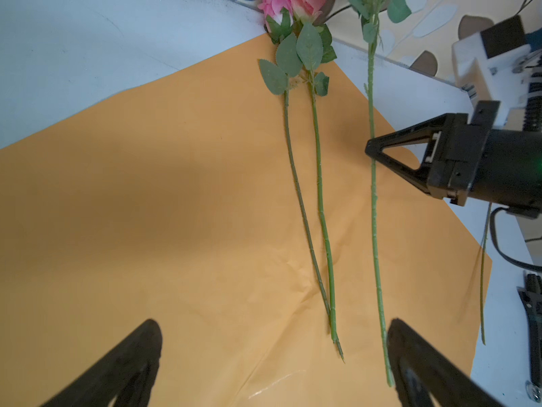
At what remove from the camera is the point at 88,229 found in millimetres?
203

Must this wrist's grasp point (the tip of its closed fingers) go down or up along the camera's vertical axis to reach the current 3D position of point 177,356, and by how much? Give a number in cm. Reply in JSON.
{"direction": "down", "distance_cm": 7.4}

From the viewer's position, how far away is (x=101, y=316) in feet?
0.622

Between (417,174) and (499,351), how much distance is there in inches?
14.76

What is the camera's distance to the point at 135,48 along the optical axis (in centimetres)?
26.9

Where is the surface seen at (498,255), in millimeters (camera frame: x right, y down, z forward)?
(450, 96, 439)

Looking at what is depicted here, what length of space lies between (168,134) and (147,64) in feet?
0.290

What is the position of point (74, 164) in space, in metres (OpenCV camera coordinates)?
(-0.181, -0.034, 0.213)

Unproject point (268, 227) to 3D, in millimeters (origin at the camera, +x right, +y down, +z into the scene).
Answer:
(-3, 26, 268)

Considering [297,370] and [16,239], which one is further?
[297,370]

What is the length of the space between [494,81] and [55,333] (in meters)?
0.407

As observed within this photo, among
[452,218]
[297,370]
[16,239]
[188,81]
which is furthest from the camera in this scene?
[452,218]

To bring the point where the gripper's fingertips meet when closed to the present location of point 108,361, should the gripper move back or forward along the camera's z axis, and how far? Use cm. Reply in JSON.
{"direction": "back", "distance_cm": 2.3}

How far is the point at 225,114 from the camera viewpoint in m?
0.290

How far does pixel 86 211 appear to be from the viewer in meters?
0.206

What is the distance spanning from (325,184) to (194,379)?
25.3cm

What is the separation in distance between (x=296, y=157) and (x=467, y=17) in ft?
1.613

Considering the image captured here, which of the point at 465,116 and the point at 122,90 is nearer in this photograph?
the point at 465,116

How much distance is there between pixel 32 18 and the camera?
236 millimetres

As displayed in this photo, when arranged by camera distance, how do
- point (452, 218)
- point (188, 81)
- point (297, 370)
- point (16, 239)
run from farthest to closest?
1. point (452, 218)
2. point (188, 81)
3. point (297, 370)
4. point (16, 239)

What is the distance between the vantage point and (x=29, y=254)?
184mm

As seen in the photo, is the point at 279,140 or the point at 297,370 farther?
the point at 279,140

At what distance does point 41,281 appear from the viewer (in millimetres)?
182

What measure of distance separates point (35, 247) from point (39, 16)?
226mm

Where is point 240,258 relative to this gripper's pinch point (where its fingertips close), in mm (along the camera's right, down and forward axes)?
(-34, 5, 151)

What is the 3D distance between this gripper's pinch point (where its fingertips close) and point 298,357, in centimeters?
17.9

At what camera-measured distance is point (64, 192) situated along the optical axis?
0.204 metres
